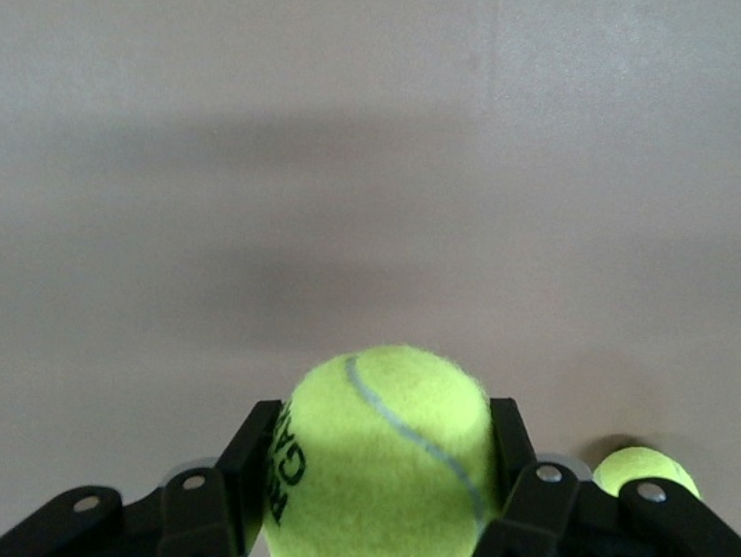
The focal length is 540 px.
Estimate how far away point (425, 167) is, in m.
0.321
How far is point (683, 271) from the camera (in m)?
0.336
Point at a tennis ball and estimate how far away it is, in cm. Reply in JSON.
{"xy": [634, 463], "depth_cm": 34.1}
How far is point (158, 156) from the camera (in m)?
0.321
